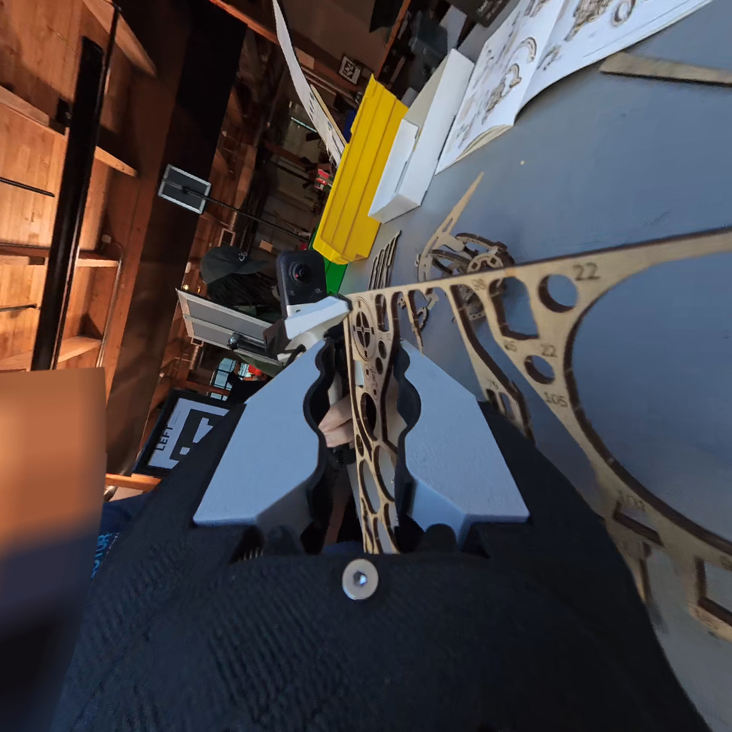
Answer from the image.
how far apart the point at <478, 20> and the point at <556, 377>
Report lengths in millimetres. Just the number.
509
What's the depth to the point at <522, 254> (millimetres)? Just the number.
192
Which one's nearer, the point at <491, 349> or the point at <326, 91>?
point at <491, 349>
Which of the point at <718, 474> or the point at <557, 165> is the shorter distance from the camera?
point at <718, 474>
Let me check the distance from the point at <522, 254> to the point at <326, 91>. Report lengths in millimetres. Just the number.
6520
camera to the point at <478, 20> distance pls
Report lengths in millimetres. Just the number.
364
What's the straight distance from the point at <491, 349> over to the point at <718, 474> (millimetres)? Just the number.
116
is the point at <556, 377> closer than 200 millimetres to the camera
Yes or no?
Yes.
